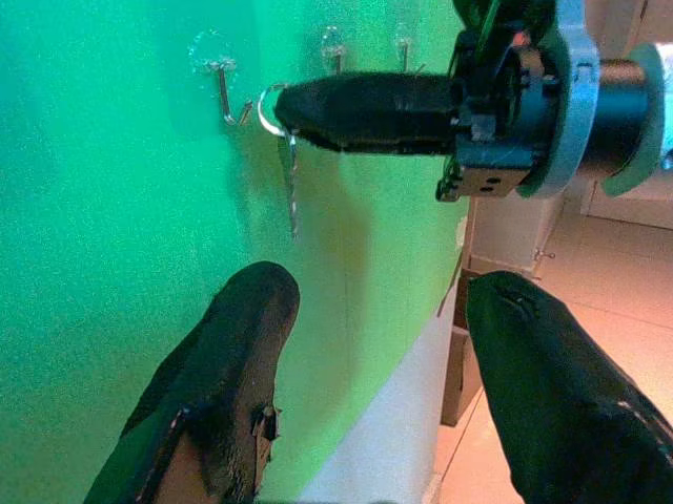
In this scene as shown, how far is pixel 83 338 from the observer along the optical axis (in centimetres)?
14.6

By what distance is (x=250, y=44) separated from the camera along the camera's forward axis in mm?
178

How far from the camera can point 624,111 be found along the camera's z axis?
148mm

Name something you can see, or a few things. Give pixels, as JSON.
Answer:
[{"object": "key ring", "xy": [271, 108]}]

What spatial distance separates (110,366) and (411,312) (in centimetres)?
34.2

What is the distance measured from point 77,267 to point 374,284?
242mm

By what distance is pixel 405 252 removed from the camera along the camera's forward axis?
1.293ft

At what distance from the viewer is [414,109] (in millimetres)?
153

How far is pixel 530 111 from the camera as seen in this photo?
0.144m

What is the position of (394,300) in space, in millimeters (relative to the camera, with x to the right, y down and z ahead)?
(52, 46, 403)

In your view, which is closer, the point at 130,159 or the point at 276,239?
the point at 130,159

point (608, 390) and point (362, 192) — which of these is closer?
point (608, 390)

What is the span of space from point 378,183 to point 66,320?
22.1 cm

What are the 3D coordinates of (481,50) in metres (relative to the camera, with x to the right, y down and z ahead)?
(0.048, -0.069, 0.145)

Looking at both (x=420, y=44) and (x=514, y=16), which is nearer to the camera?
(x=514, y=16)

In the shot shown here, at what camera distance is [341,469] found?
1.294 ft

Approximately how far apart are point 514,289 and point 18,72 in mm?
134

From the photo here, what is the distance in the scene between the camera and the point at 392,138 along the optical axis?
0.160m
